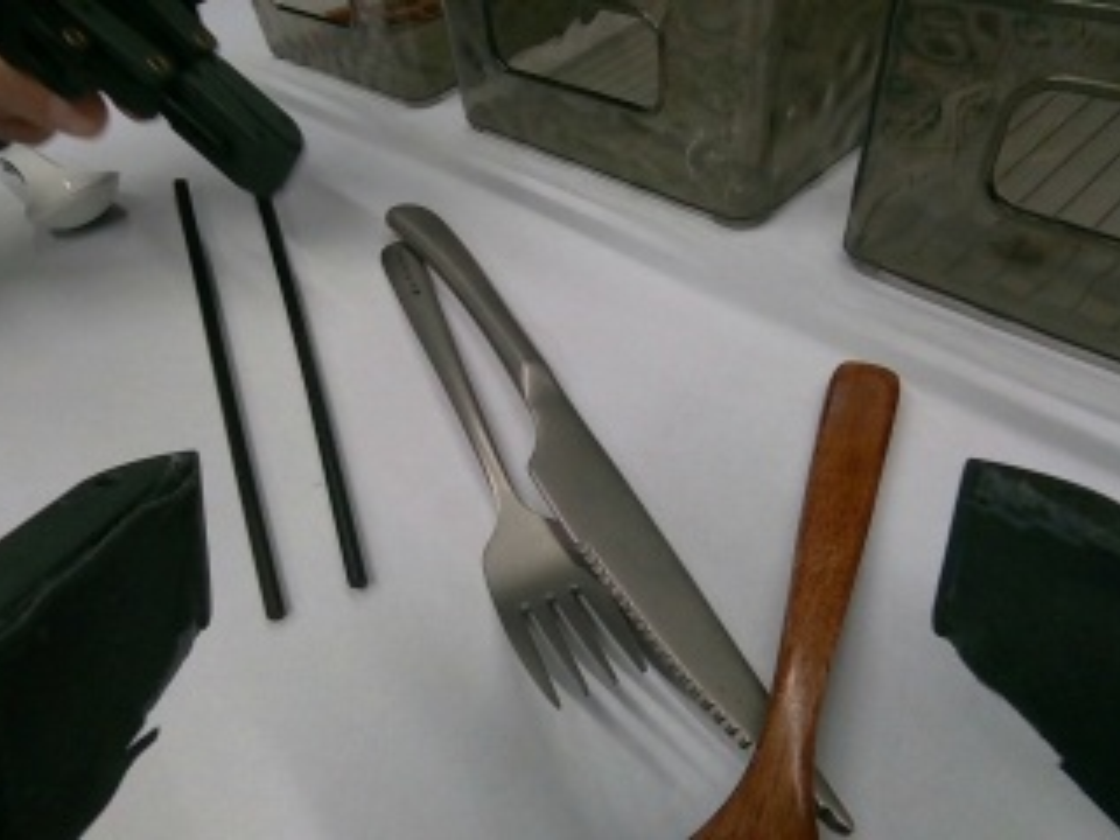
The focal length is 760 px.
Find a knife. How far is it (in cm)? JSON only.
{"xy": [593, 502], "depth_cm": 18.0}
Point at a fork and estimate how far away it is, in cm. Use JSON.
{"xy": [547, 593], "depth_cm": 16.7}
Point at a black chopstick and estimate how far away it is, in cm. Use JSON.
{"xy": [222, 369], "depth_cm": 24.5}
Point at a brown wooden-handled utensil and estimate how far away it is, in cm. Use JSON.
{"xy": [768, 806], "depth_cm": 12.5}
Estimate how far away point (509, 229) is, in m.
0.271
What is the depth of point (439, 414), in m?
0.216
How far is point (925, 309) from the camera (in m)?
0.205
